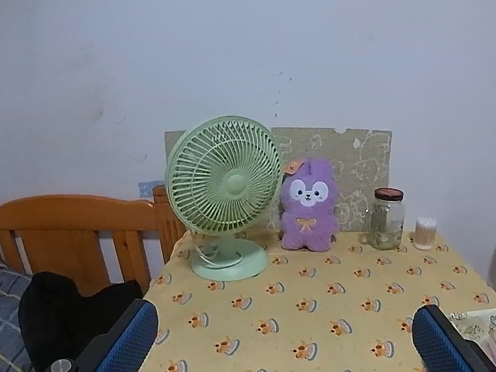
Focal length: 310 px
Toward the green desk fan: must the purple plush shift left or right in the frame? Left.
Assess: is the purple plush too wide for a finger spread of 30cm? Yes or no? No.
